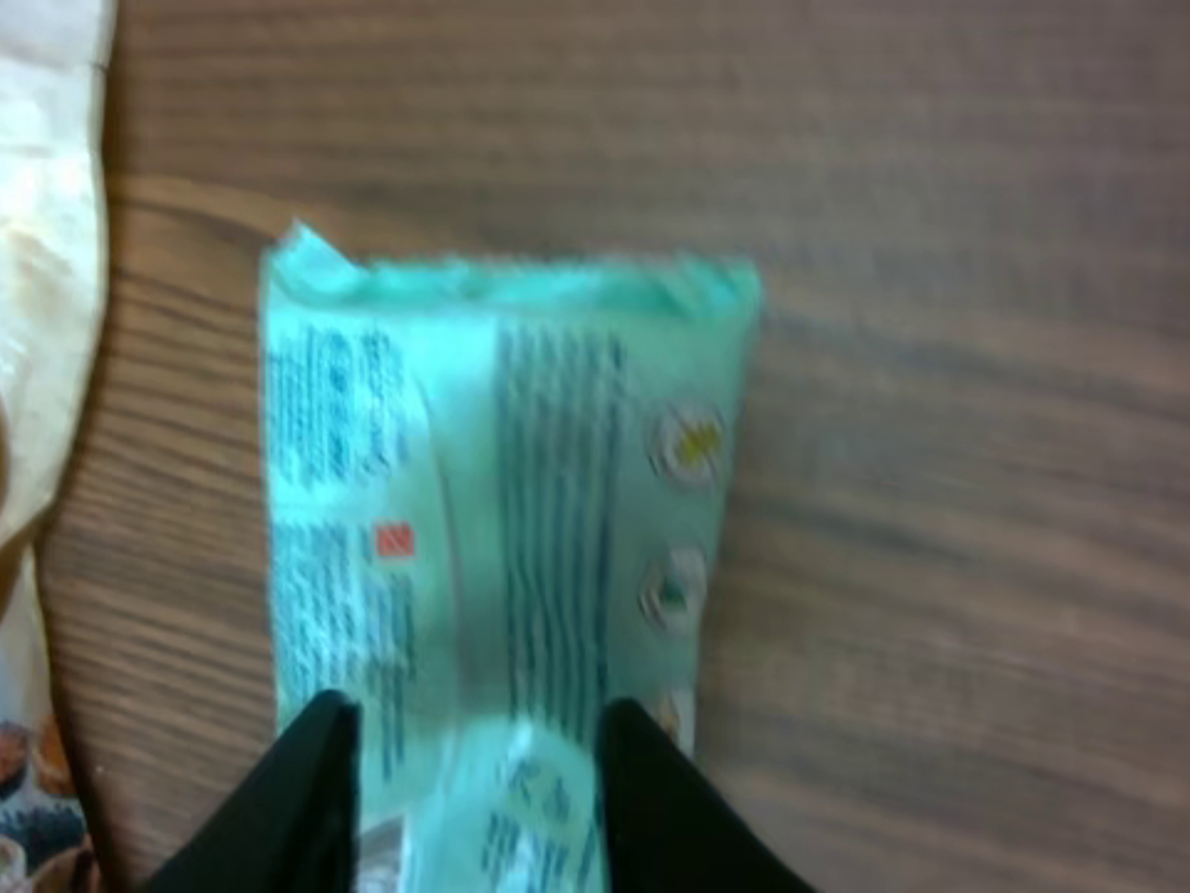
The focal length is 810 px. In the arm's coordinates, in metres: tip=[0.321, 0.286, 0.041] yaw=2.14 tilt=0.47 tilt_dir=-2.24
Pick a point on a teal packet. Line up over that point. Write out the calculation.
Teal packet: pixel (499, 410)
Where the gripper would land: (526, 682)
Error right in the picture ≈ -0.004 m
Error up in the picture ≈ 0.040 m
Picture right, in the arm's axes = (cos(yaw), sin(yaw)) = (cos(2.14), sin(2.14)) = (-0.539, 0.842)
Picture up, in the arm's axes = (-sin(yaw), cos(yaw)) = (-0.842, -0.539)
Move = error right × picture right + error up × picture up = -0.004 × (-0.539, 0.842) + 0.040 × (-0.842, -0.539) = (-0.032, -0.025) m
Target = tip + move = (0.321, 0.286) + (-0.032, -0.025) = (0.289, 0.261) m
Distance to move = √((-0.032)² + (-0.025)²) = 0.041 m
Lined up before the move (within 0.02 m)? 0.041 ≥ 0.02, so no
